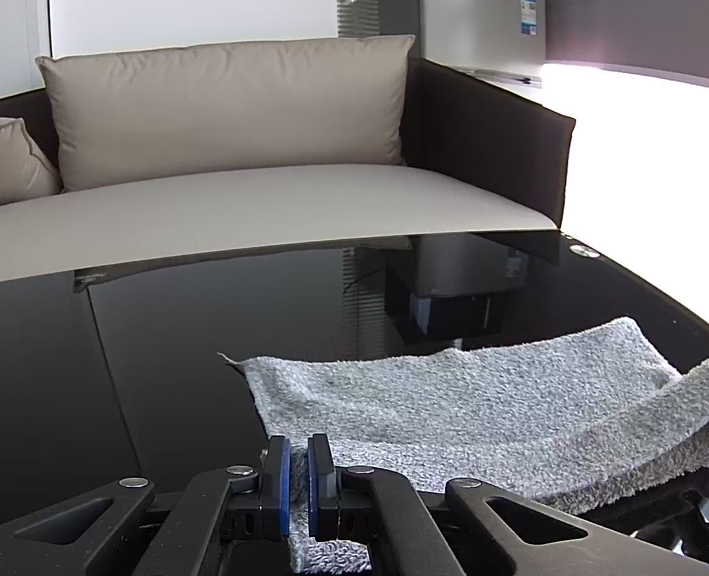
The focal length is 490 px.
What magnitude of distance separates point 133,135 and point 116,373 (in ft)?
3.17

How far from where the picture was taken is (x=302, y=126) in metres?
1.20

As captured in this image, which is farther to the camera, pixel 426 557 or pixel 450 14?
pixel 450 14

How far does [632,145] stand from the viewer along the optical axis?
1.30 m

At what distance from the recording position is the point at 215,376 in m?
0.32

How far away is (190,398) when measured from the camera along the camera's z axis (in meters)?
0.30

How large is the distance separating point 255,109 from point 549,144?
2.299 feet

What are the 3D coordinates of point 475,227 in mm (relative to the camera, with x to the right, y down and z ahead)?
(198, -101, 780)

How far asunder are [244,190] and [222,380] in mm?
684

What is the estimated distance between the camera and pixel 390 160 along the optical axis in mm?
1341

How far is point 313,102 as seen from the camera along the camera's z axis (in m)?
1.19

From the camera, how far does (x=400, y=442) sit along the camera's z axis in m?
0.26

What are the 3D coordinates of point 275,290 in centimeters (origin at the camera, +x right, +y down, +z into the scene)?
(-7.2, 0.2, 44.7)

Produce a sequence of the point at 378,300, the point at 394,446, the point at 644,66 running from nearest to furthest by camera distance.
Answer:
the point at 394,446
the point at 378,300
the point at 644,66

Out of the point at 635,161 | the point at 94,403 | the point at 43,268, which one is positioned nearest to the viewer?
the point at 94,403

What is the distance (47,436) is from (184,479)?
0.11m

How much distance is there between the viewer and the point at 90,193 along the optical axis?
99.2 cm

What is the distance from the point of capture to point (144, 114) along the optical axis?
1.08 meters

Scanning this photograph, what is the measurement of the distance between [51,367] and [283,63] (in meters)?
1.05

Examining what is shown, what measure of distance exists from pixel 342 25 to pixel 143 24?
741 millimetres

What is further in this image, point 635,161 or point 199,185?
point 635,161

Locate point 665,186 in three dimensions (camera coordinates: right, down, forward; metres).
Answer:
(0.923, -0.319, 1.213)

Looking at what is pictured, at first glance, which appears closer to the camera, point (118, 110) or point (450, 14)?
point (118, 110)
